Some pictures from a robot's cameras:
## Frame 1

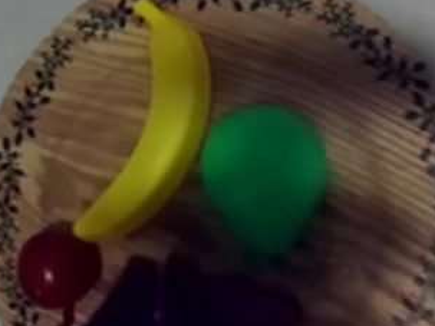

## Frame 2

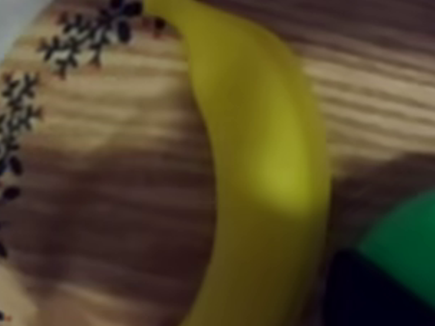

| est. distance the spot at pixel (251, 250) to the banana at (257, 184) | 1.8 centimetres |
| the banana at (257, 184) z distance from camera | 14.7 centimetres |
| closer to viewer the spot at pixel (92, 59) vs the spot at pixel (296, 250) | the spot at pixel (296, 250) |
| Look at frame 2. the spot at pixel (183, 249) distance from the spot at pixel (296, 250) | 5.2 centimetres |
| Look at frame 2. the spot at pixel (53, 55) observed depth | 18.3 centimetres |
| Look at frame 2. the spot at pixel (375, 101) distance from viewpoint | 16.8 centimetres |
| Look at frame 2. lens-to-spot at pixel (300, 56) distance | 17.1 centimetres |
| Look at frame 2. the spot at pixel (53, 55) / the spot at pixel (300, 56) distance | 8.3 centimetres |
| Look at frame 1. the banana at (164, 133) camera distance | 30.1 centimetres |
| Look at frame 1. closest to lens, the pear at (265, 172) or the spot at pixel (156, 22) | the pear at (265, 172) |
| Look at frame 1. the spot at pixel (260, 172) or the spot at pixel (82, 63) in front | the spot at pixel (260, 172) |
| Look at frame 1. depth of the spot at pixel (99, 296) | 32.8 centimetres |
